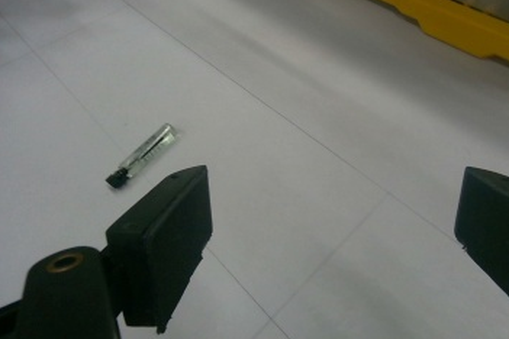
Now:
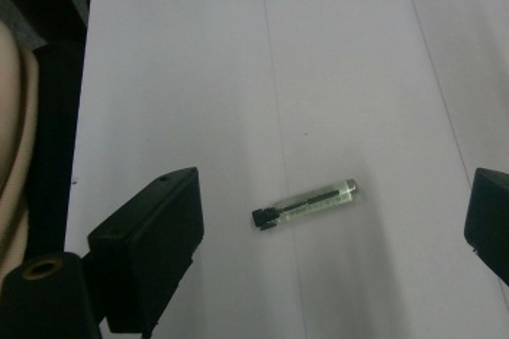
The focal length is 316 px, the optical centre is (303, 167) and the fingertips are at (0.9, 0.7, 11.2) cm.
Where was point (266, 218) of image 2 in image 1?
[117, 178]
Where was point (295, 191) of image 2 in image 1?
[129, 149]
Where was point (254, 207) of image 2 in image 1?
[106, 175]
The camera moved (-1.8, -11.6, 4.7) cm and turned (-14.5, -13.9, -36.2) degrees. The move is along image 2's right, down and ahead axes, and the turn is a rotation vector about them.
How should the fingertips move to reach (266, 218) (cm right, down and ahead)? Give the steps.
Same point in image 1: (117, 178)
Lens distortion: small
Without the rotation = (117, 178) rotated by (14.5, 13.9, 36.2) degrees = (248, 18)
Parallax in y = 18 - 218 = -200 px
Pixels from centre = 18 - 167 = -149 px
Depth = (focal length * move down - pixels from centre * move ahead) / parallax = (316 * (-11.6) - (-149) * 4.7) / (-200) = (-3665.6 - (-700.3)) / (-200) = -2965.3 / (-200) = 14.8 cm
Right of the camera = (x - centre x) * depth / focal length = (266 - 303) * 14.8 / 316 = -1.7 cm
Down from the camera = (y - centre y) * depth / focal length = (218 - 167) * 14.8 / 316 = 2.4 cm
Offset = (right, down, depth) - fingertips = (-1.7, 2.4, 14.8) - (0.9, 0.7, 11.2) = (-2.6, 1.7, 3.6) cm
Between the fingers? no
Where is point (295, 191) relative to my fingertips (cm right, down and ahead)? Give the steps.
Same point in image 1: (129, 149)
Lens distortion: small
Without the rotation = (129, 149) rotated by (14.5, 13.9, 36.2) degrees = (271, -2)
Parallax in y = -2 - 191 = -193 px
Pixels from centre = -2 - 167 = -169 px
Depth = (focal length * move down - pixels from centre * move ahead) / parallax = (316 * (-11.6) - (-169) * 4.7) / (-193) = (-3665.6 - (-794.3)) / (-193) = -2871.3 / (-193) = 14.9 cm
Right of the camera = (x - centre x) * depth / focal length = (295 - 303) * 14.9 / 316 = -0.4 cm
Down from the camera = (y - centre y) * depth / focal length = (191 - 167) * 14.9 / 316 = 1.1 cm
Offset = (right, down, depth) - fingertips = (-0.4, 1.1, 14.9) - (0.9, 0.7, 11.2) = (-1.3, 0.4, 3.7) cm
Between the fingers? no
